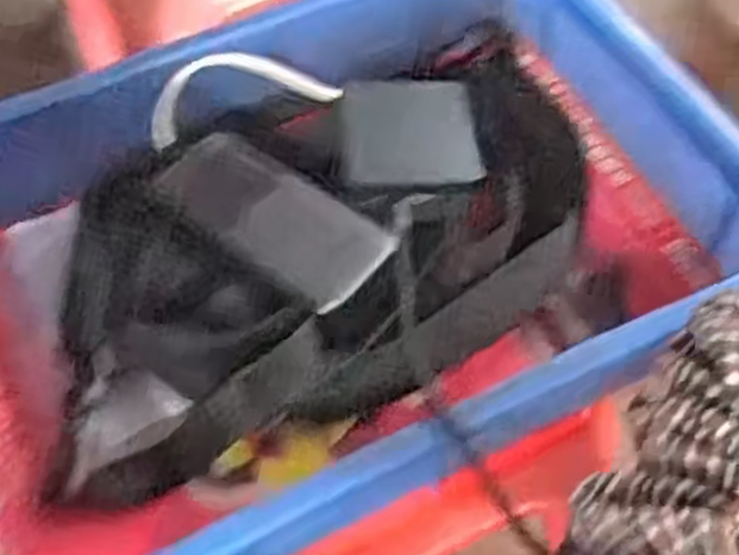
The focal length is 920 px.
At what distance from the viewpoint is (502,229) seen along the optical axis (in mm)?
496

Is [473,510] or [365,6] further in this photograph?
[365,6]

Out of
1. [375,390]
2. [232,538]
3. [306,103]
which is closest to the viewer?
[232,538]

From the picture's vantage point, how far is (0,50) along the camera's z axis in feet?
4.761

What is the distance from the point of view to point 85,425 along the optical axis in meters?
0.461

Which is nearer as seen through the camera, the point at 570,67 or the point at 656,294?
the point at 656,294

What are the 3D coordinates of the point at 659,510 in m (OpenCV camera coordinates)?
(0.086, 0.069, 0.270)

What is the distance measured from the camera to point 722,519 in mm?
261

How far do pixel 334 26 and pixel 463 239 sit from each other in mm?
171

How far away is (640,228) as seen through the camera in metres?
0.520

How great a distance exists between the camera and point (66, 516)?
1.463 feet

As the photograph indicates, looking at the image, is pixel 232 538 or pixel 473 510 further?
pixel 473 510

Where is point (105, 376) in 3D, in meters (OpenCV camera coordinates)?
(-0.131, 0.049, 0.467)

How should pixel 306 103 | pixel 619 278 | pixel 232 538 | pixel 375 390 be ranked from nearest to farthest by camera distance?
pixel 232 538 → pixel 375 390 → pixel 619 278 → pixel 306 103

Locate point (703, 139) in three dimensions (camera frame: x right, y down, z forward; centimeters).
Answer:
(17.5, -7.2, 47.4)

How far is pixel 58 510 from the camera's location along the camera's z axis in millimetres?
446

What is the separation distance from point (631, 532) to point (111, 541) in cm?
26.3

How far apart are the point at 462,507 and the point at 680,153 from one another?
220 mm

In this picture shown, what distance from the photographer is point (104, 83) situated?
20.25 inches

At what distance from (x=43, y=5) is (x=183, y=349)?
1.152 meters

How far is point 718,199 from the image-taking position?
473 millimetres

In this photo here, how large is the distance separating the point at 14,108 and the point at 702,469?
0.401 m

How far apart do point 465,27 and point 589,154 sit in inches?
4.57
